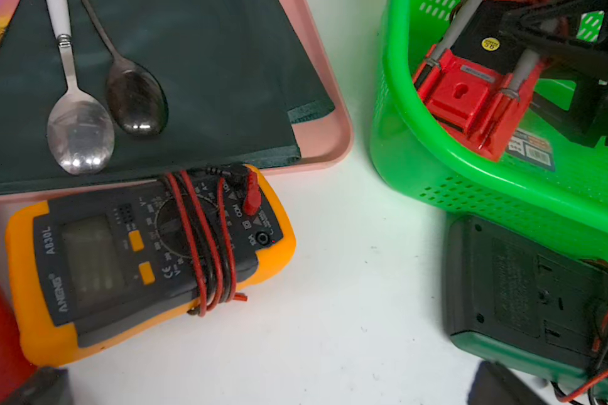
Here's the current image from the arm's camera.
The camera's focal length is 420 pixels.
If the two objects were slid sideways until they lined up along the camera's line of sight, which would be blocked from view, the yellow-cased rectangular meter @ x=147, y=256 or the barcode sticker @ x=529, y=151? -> the barcode sticker
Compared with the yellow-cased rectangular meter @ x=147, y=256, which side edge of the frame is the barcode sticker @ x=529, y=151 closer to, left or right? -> right
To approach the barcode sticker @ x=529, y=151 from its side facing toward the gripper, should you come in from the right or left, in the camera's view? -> left
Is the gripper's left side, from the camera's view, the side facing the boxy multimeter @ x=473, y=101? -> no
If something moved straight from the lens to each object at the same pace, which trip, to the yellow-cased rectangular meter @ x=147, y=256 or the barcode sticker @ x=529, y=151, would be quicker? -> the yellow-cased rectangular meter
